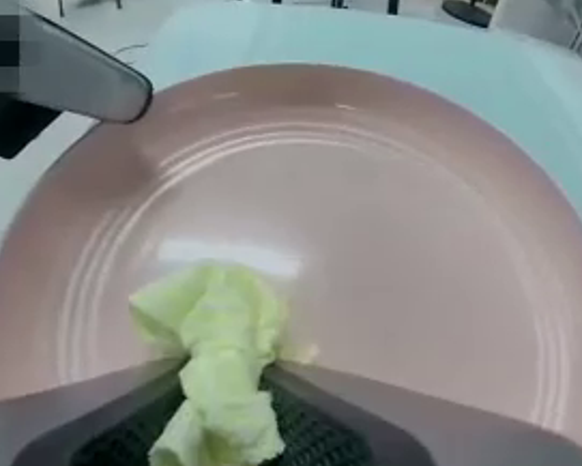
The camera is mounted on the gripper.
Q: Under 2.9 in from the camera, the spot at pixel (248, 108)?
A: no
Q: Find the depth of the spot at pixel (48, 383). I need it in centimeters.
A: roughly 10.1 cm
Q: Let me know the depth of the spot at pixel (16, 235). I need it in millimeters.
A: roughly 104 mm
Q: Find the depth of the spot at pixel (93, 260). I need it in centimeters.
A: roughly 12.7 cm
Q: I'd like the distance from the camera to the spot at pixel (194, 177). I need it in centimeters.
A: roughly 15.3 cm
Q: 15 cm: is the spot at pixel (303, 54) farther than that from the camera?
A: yes
